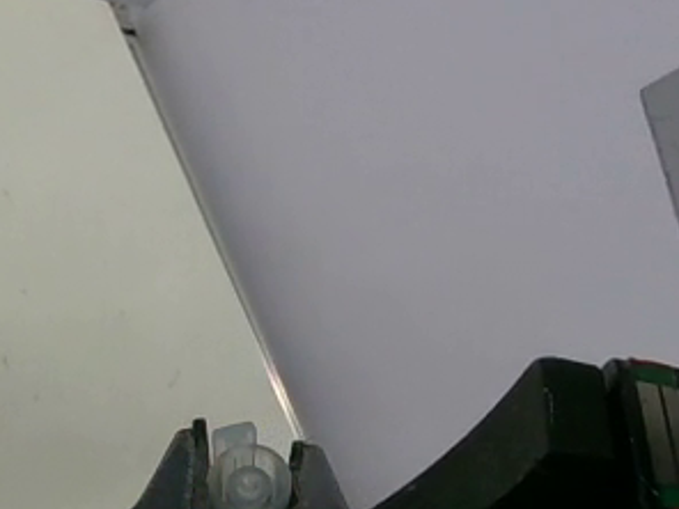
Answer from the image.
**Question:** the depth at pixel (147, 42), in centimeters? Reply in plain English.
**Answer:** I'd estimate 90.2 centimeters.

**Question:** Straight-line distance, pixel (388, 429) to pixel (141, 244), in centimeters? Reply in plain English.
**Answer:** approx 27.2 centimeters

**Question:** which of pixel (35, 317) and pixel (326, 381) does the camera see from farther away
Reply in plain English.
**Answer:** Pixel (326, 381) is deeper.

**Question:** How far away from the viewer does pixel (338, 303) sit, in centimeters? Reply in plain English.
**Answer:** Looks like 81.6 centimeters.

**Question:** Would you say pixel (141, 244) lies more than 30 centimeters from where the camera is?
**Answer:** Yes.

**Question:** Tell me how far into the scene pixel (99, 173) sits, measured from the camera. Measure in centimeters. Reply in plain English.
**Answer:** It's 72.8 centimeters away.

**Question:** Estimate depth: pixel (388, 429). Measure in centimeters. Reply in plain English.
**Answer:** That's 79.7 centimeters.

